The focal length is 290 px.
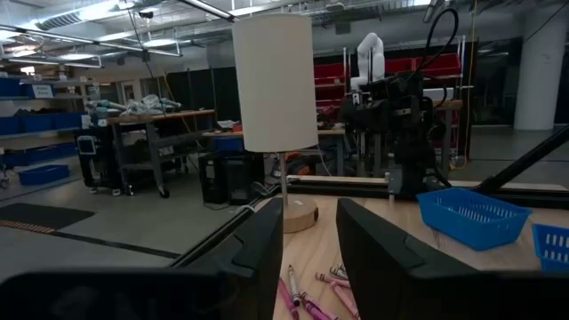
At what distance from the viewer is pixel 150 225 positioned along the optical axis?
2.572 metres

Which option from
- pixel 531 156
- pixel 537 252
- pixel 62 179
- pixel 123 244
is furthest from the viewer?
pixel 62 179

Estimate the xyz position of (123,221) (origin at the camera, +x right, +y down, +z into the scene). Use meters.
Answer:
(-1.543, 0.561, 2.705)

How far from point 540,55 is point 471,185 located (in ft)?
16.587

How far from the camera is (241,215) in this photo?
0.644 meters

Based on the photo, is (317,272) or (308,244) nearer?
(317,272)

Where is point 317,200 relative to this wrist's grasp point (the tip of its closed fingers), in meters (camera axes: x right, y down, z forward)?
(0.072, 0.080, 0.645)

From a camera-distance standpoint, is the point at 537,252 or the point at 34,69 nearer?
the point at 537,252

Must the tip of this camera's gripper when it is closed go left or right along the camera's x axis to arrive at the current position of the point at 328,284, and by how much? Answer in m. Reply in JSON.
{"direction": "right", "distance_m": 0.051}

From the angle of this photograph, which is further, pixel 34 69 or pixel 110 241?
pixel 34 69

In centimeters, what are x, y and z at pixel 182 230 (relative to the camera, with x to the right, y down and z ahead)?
(-87.7, 57.7, 243.1)

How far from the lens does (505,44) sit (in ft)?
14.193

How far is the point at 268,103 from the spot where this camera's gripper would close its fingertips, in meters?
0.455

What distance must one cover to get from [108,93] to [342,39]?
3956 millimetres

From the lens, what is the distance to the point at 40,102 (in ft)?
13.502

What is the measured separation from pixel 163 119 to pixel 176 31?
255.6 centimetres

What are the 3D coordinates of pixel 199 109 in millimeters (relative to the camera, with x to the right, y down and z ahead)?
(-1125, -683, 3731)

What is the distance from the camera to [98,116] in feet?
10.798

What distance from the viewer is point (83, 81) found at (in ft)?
14.355

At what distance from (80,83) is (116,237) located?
317.3 centimetres

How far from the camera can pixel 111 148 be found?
3.442m

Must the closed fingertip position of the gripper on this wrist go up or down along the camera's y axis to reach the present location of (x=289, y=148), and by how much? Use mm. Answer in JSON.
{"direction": "up", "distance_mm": 45}

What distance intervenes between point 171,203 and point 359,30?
3874 millimetres

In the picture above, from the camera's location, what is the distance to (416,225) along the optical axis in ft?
1.882

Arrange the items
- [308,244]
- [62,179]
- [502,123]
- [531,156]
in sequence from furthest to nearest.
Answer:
[502,123]
[62,179]
[531,156]
[308,244]

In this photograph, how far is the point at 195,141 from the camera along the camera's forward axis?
12.438 feet

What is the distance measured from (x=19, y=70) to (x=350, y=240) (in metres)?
6.403
